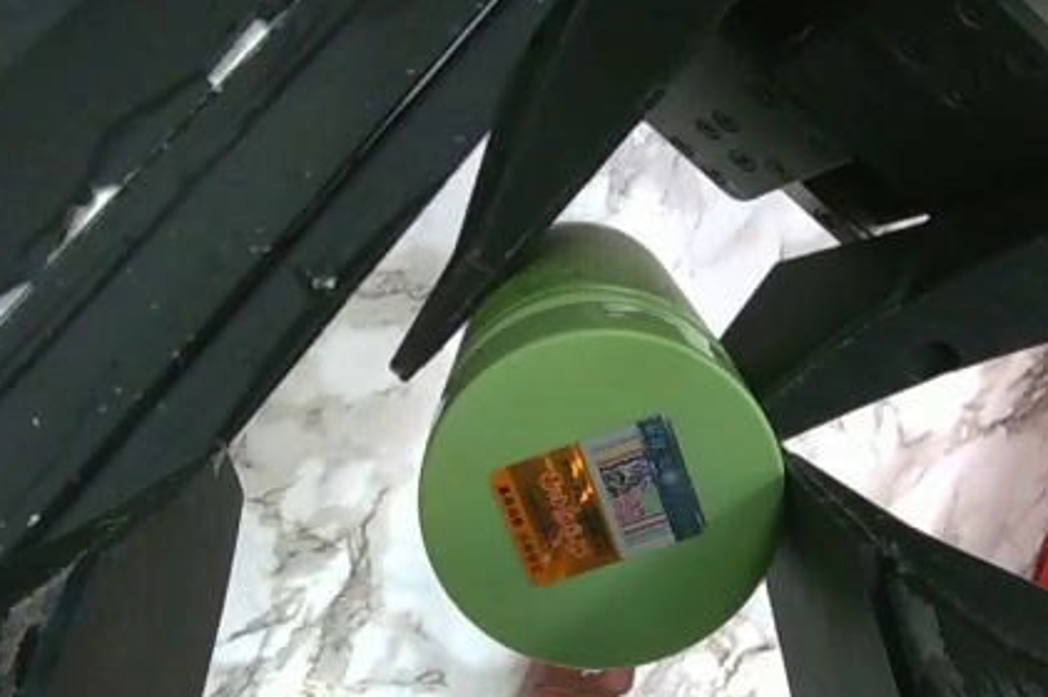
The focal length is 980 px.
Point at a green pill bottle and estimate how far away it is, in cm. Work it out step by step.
Location: (601, 471)
Edge pixels: (436, 570), (727, 360)
Apparent size = sqrt((727 - 436)^2 + (570 - 360)^2) = 359 px
Physical size ≈ 4.8 cm
Depth = focal length * physical size / apparent size = 980 * 4.8 / 359 = 13.1 cm
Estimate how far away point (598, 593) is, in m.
0.13
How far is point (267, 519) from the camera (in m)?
0.39
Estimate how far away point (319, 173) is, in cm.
41.6
